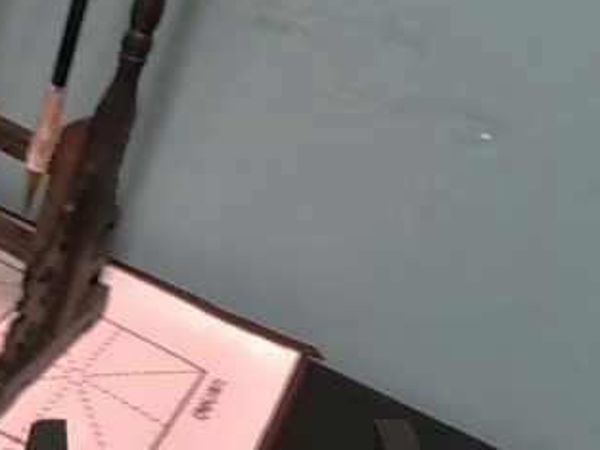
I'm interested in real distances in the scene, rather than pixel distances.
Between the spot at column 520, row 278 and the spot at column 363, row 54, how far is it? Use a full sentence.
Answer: The real-world distance between the spot at column 363, row 54 and the spot at column 520, row 278 is approximately 14.3 cm.
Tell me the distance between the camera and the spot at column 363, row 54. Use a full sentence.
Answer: From the lens, the spot at column 363, row 54 is about 38.5 cm away.
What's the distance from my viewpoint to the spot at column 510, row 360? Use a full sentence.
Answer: The estimated depth of the spot at column 510, row 360 from the camera is 43.0 cm.
